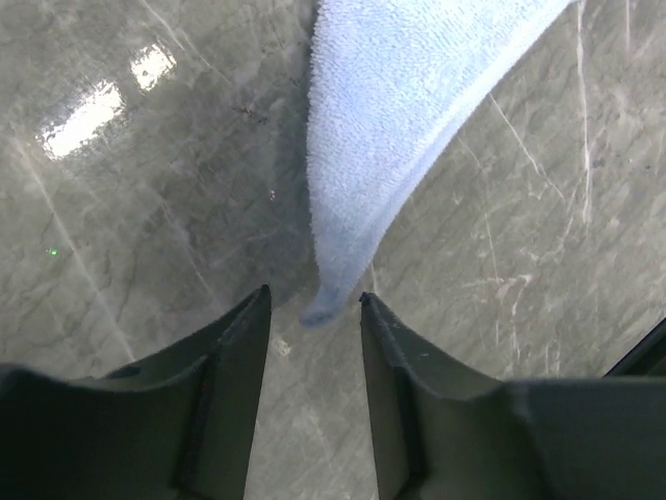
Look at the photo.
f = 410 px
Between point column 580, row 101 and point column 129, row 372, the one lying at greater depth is point column 580, row 101.
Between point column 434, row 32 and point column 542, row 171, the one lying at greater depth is point column 542, row 171.
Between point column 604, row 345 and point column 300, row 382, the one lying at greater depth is point column 604, row 345.
